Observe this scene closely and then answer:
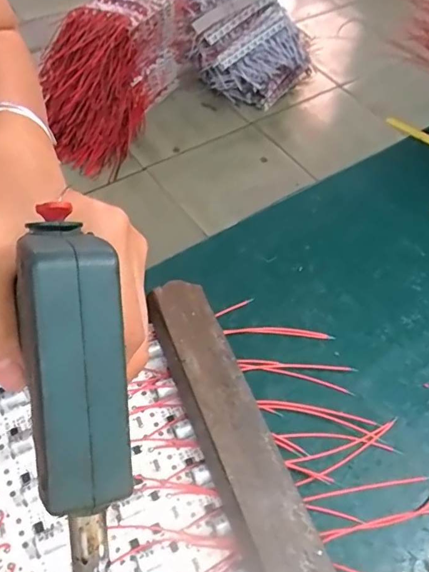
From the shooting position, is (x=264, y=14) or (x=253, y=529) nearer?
(x=253, y=529)

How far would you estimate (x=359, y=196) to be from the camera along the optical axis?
38.7 centimetres

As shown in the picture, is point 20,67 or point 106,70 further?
point 106,70

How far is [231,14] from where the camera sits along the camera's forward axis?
5.727 ft

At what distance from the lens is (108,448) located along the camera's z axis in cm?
14.5

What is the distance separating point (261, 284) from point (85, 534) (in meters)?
0.208

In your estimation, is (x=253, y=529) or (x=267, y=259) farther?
(x=267, y=259)

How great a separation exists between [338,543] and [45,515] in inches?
5.69

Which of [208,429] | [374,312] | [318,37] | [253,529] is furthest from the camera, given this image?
[318,37]

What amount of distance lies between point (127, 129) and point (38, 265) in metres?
1.501

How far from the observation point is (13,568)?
0.219 metres

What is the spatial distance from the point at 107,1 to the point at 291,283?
1.638m

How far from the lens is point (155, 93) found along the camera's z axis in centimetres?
167.0

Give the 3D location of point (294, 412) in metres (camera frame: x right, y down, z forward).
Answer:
(0.045, 0.072, 0.277)

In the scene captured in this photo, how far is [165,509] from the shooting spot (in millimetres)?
242

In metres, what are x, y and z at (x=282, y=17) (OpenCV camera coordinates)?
(0.229, -0.907, 1.736)

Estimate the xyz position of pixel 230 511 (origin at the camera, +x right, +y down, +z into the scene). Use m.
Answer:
(0.008, 0.106, 0.225)

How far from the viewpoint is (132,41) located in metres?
1.482

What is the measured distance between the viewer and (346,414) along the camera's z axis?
0.278 meters

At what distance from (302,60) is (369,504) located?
167.9 cm

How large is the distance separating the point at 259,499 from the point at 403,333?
0.152 metres

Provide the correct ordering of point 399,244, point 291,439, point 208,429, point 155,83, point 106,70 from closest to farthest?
1. point 208,429
2. point 291,439
3. point 399,244
4. point 106,70
5. point 155,83

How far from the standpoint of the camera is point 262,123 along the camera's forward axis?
1727 mm
